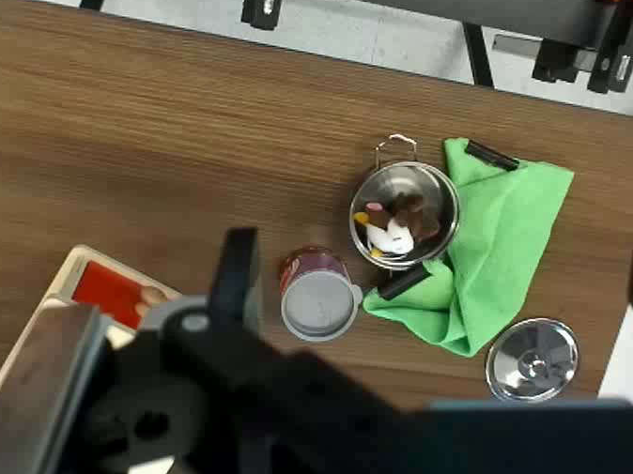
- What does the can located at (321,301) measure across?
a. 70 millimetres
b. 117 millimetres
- a.
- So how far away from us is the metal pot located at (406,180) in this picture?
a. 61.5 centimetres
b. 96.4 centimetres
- a.
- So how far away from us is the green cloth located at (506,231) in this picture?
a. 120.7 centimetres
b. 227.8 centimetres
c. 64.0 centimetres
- c.
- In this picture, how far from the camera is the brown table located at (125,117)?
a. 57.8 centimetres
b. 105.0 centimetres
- a.
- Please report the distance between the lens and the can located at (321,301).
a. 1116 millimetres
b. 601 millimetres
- b.
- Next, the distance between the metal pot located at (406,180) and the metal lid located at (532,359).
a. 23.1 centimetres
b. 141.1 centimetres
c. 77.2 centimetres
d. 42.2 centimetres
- a.
